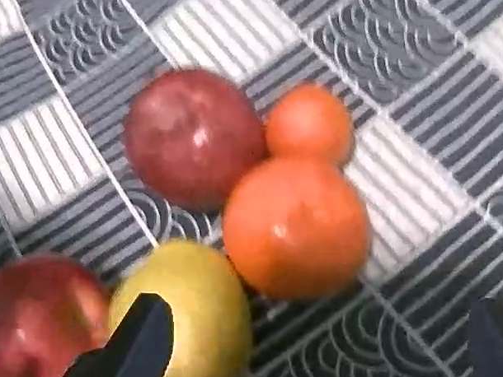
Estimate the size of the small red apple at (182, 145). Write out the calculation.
Real size ≈ 6.3 cm
Edges: (147, 185), (236, 86)
Size in the image = √((236 − 147)² + (185 − 86)²) = 133 px
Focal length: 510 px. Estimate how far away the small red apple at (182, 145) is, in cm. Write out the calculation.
Distance from the camera = focal length × real size / size in the image = 510 × 6.3 / 133 = 24.2 cm
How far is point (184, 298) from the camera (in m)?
0.188
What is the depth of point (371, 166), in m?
0.276
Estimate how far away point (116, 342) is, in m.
0.093
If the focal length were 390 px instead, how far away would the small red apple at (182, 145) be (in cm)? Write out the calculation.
Distance from the camera = focal length × real size / size in the image = 390 × 6.3 / 133 = 18.5 cm
